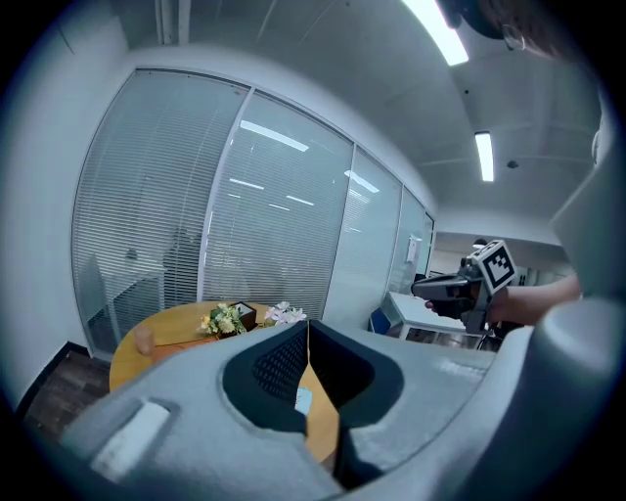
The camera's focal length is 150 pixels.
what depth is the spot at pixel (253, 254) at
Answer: From the lens, the spot at pixel (253, 254) is about 40.8 in away.
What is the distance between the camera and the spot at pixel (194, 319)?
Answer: From the viewpoint of this photo, the spot at pixel (194, 319) is 25.4 in away.
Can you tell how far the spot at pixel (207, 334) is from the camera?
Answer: The distance from the camera to the spot at pixel (207, 334) is 22.7 in.
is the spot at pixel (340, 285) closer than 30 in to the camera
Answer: No
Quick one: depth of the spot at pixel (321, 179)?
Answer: The distance from the camera to the spot at pixel (321, 179) comes out to 48.4 in.
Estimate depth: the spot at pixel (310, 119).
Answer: The scene depth at the spot at pixel (310, 119) is 42.4 in.
